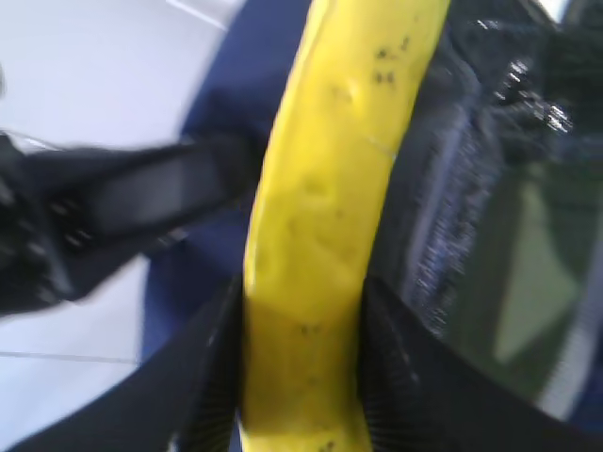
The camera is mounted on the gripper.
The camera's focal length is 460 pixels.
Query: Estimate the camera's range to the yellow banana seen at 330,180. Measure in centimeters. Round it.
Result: 10
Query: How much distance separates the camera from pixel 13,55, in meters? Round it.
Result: 0.71
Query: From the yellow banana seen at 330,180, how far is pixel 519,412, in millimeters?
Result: 58
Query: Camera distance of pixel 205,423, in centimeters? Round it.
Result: 7
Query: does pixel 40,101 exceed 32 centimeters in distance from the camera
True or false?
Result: true
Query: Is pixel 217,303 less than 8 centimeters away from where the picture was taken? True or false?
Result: false
